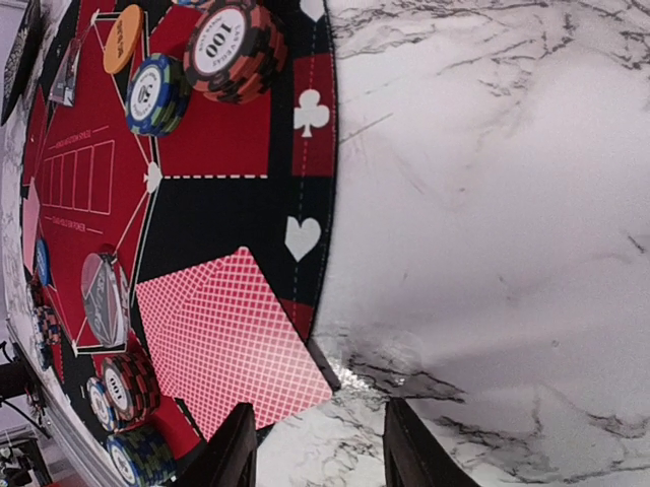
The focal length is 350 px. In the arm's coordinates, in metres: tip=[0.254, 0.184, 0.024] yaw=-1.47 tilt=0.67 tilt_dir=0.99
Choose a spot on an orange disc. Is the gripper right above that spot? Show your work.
Orange disc: at (125, 32)
Going straight down, the gripper lands at: (350, 392)
Offset right in the picture: about -0.149 m
Offset up in the picture: about 0.182 m
Picture right, in the arm's axes = (cos(yaw), sin(yaw)) = (cos(-1.47), sin(-1.47)) = (0.101, -0.995)
Picture up, in the arm's axes = (-sin(yaw), cos(yaw)) = (0.995, 0.101)
Move = offset right * picture right + offset up * picture up = -0.149 * (0.101, -0.995) + 0.182 * (0.995, 0.101) = (0.166, 0.167) m
Goal = tip + move = (0.254, 0.184) + (0.166, 0.167) = (0.420, 0.351) m
Distance to move = sqrt(0.166^2 + 0.167^2) = 0.235 m
Lined up (within 0.02 m)? 0.235 >= 0.02, so no
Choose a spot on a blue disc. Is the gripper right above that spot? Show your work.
Blue disc: at (42, 248)
Going straight down, the gripper lands at: (350, 392)
Offset right in the picture: about -0.335 m
Offset up in the picture: about 0.040 m
Picture right, in the arm's axes = (cos(yaw), sin(yaw)) = (cos(-1.47), sin(-1.47)) = (0.101, -0.995)
Picture up, in the arm's axes = (-sin(yaw), cos(yaw)) = (0.995, 0.101)
Move = offset right * picture right + offset up * picture up = -0.335 * (0.101, -0.995) + 0.040 * (0.995, 0.101) = (0.006, 0.337) m
Goal = tip + move = (0.254, 0.184) + (0.006, 0.337) = (0.260, 0.521) m
Distance to move = sqrt(0.006^2 + 0.337^2) = 0.337 m
Lined up (within 0.02 m)? 0.337 >= 0.02, so no
